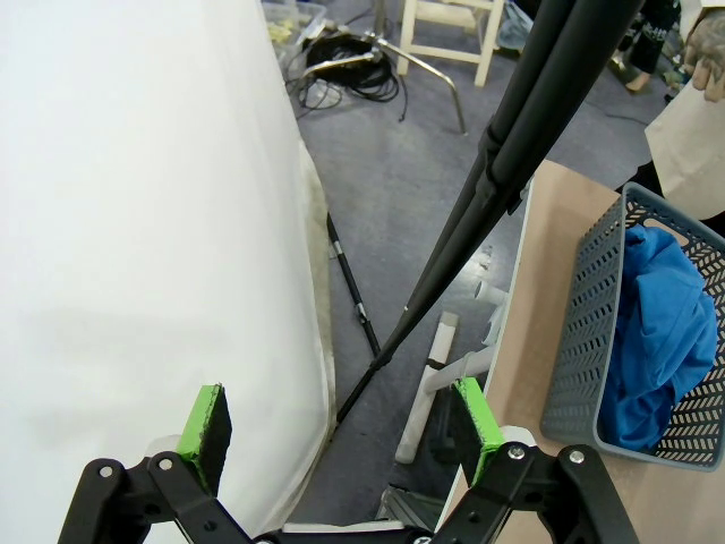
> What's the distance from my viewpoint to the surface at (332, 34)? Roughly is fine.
About 1.7 metres.
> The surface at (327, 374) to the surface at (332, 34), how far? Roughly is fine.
About 1.5 metres.
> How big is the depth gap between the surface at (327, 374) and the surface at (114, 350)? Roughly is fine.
About 1.0 metres.
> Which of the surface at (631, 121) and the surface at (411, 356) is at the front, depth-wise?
The surface at (411, 356).
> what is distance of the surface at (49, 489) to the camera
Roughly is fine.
About 0.2 metres.
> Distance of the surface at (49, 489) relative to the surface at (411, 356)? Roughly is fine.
About 1.2 metres.
